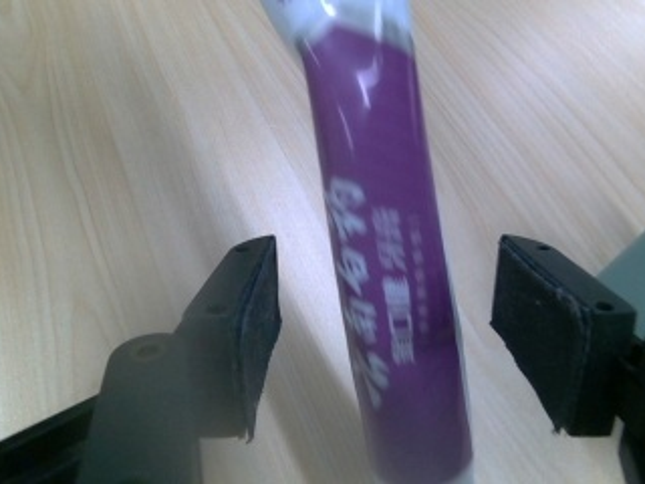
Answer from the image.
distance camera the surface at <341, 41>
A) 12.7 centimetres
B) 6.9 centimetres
B)
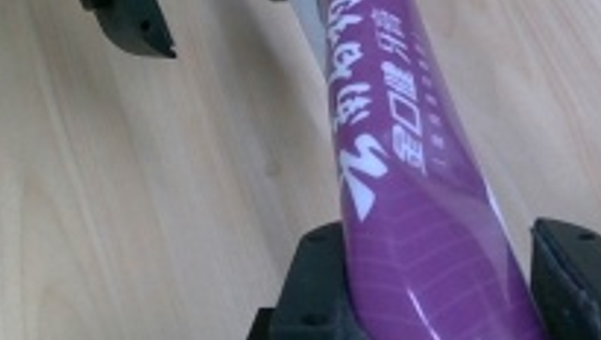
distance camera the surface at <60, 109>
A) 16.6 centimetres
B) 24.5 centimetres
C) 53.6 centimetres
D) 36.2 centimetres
B)
